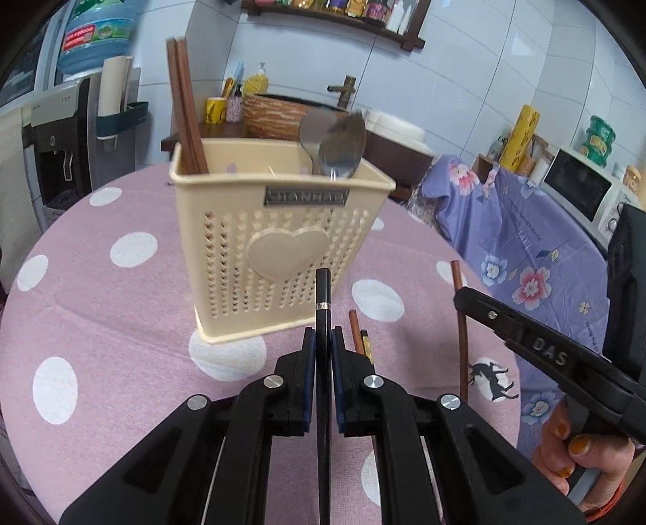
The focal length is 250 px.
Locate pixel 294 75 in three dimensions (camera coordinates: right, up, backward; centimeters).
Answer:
(-12.4, 82.7, -80.0)

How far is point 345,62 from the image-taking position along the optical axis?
0.758 metres

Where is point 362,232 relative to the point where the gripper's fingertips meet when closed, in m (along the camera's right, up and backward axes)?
(0.029, 0.063, -0.049)

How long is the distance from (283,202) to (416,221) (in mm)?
448

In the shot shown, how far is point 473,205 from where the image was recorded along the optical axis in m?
0.664

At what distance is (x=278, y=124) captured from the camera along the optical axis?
0.600 meters

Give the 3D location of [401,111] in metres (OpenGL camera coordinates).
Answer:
(0.350, 0.715, -0.904)

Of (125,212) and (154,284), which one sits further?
(125,212)

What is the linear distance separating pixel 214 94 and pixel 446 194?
967mm

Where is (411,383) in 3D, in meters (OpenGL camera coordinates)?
(0.089, -0.114, -0.222)

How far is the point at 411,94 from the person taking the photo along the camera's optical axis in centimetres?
84.1

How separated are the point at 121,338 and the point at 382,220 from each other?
456 mm

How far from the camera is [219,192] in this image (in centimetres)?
10.9

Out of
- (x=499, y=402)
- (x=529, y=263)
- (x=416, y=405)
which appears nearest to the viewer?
(x=416, y=405)

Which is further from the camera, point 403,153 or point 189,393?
point 403,153

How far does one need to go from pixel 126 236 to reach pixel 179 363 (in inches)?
8.20

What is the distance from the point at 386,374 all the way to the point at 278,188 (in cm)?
19.6

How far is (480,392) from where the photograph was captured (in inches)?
8.96

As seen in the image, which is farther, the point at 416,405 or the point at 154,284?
the point at 154,284

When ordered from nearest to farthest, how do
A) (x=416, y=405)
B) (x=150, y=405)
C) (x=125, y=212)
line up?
(x=416, y=405)
(x=150, y=405)
(x=125, y=212)

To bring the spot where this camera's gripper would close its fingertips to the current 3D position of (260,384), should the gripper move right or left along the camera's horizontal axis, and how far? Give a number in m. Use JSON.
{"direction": "left", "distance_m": 0.021}

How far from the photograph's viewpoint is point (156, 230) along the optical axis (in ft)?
0.921

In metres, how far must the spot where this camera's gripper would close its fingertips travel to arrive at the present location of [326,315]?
0.017

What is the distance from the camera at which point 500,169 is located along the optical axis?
0.832m

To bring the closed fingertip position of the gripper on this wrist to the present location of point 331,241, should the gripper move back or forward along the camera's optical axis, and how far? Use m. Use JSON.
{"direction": "forward", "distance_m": 0.041}

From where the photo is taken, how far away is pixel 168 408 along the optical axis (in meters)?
0.144

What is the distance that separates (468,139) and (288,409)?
1.344m
